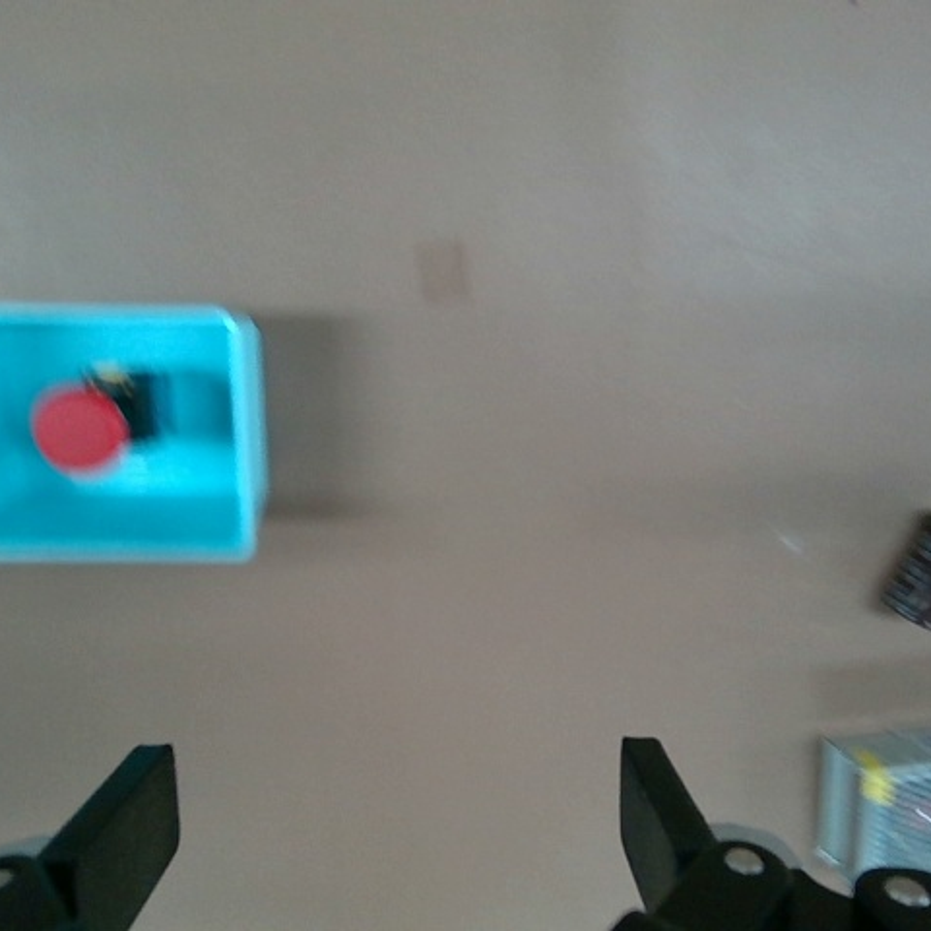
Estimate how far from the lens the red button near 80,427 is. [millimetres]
approx. 310 millimetres

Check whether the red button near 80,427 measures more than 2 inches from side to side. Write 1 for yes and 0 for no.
0

